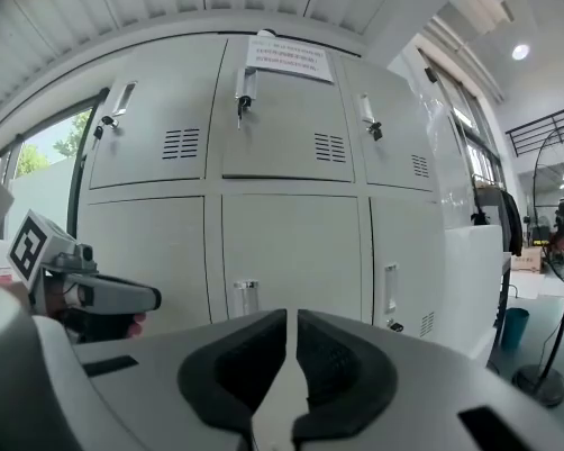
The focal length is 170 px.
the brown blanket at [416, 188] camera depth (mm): brown blanket not found
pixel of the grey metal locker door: [291, 250]
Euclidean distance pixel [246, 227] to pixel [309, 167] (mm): 162
